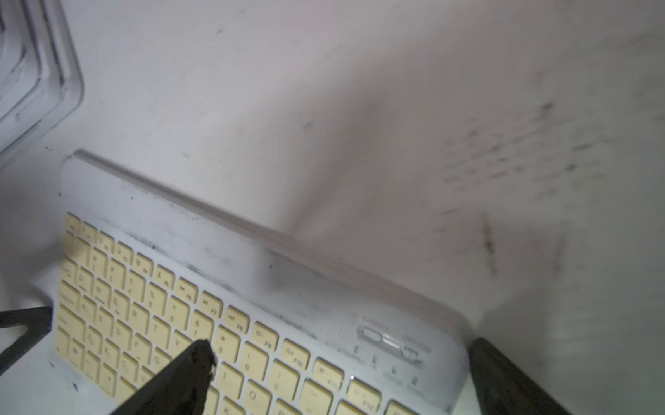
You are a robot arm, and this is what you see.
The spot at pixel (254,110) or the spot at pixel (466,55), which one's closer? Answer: the spot at pixel (466,55)
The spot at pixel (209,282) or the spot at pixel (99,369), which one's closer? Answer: the spot at pixel (209,282)
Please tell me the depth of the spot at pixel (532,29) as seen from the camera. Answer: 7.6 centimetres
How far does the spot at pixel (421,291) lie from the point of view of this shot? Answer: 9.5 centimetres
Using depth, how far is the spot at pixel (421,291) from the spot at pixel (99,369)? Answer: 20.9 centimetres
